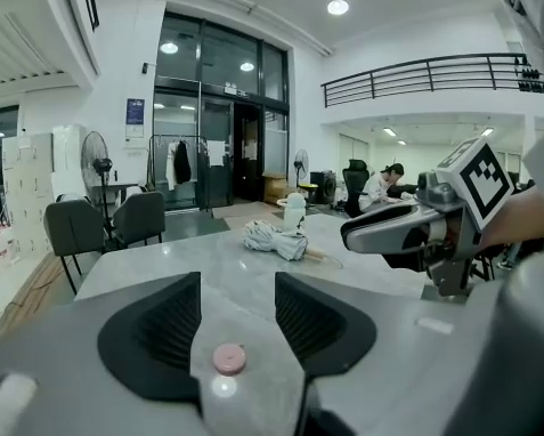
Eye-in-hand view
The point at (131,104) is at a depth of 1.8 metres.
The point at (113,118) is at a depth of 1.7 metres.
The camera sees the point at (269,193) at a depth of 4.1 metres.
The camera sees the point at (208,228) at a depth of 2.6 metres.
